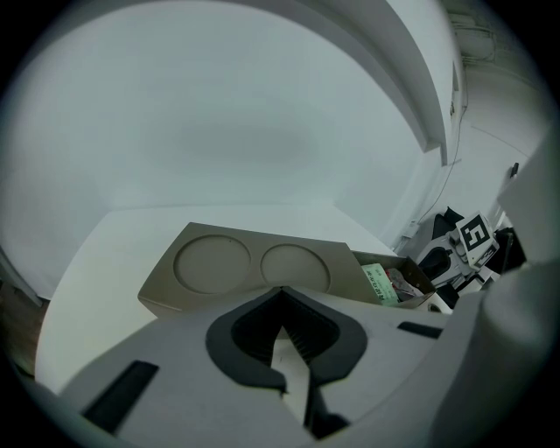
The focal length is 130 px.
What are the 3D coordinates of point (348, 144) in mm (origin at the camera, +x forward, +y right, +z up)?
(417, 253, 295)

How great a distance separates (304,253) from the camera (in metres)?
0.168

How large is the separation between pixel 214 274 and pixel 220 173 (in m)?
0.290

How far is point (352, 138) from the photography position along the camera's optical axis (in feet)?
1.338

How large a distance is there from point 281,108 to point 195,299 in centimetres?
42.2

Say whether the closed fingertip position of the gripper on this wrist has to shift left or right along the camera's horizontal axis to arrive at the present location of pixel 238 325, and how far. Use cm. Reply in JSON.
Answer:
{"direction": "left", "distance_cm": 2.9}

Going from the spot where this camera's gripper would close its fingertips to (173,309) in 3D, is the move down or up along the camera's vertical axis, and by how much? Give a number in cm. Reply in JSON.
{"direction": "down", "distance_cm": 2.2}

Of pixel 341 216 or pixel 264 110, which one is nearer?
pixel 264 110

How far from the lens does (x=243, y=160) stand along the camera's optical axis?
1.063 feet

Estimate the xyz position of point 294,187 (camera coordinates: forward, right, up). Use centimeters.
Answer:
(43.4, 4.7, 12.2)

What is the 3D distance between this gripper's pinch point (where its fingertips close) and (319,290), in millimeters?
39

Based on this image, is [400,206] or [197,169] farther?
[400,206]

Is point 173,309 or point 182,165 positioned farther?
point 182,165

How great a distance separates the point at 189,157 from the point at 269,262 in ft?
1.037

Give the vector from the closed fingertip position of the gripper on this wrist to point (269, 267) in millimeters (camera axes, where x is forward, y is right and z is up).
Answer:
(27, -19, 7)

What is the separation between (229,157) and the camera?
305mm

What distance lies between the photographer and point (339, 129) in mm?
371

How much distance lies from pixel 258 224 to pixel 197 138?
257mm

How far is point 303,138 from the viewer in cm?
35.0

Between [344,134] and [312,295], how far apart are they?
0.515 metres

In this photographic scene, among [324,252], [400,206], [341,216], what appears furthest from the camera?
[400,206]

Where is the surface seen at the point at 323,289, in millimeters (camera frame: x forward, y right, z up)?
(125, 44, -68)

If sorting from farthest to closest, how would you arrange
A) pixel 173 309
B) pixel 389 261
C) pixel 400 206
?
pixel 400 206
pixel 389 261
pixel 173 309

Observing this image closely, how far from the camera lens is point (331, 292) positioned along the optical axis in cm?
12.6

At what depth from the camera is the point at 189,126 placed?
0.225m

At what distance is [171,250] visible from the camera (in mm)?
118

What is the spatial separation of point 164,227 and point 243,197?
8.84 inches
